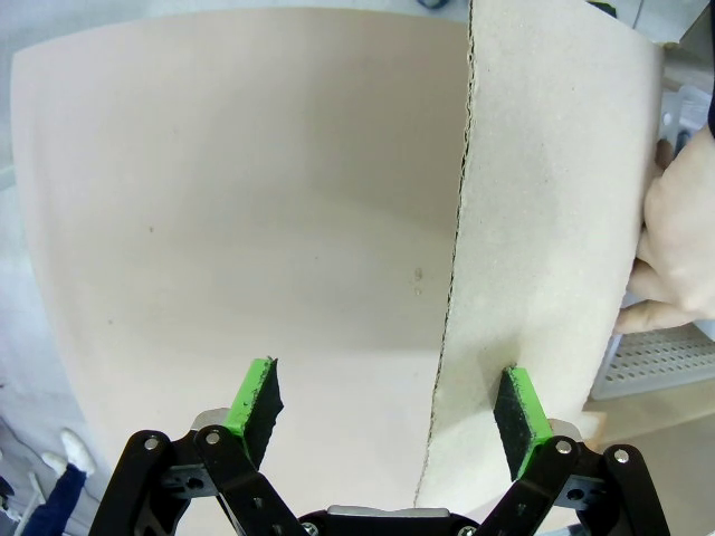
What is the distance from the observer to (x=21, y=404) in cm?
136.7

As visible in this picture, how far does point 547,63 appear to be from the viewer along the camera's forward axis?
0.099 m

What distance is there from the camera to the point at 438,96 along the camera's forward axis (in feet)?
0.757

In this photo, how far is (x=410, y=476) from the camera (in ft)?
1.272

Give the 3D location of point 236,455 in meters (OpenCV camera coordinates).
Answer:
(-0.030, 0.044, 0.089)

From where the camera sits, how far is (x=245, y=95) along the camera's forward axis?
0.743ft

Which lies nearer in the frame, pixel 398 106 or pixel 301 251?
pixel 398 106

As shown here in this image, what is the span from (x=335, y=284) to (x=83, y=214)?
200 millimetres

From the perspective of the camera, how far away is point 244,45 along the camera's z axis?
0.213 meters

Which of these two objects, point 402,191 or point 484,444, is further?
point 402,191

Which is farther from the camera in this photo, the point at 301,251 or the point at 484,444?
the point at 301,251

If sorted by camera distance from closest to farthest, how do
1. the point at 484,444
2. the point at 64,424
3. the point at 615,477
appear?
the point at 615,477
the point at 484,444
the point at 64,424

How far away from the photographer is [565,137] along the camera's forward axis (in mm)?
111

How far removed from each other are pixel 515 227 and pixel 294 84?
0.563 ft

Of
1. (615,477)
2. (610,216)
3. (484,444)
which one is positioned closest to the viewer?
(615,477)

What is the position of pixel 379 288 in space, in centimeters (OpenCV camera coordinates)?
(1.5, 1.0, 28.8)

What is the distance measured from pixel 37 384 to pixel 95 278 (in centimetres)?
163.7

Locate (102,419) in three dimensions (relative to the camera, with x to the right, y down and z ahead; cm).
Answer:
(-26.8, 15.3, 34.7)

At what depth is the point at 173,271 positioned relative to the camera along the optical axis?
0.277 m

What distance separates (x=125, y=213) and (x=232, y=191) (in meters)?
0.085

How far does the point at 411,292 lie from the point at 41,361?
1.684 m

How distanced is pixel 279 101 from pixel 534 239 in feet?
0.583

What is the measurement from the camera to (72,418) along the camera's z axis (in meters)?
1.384
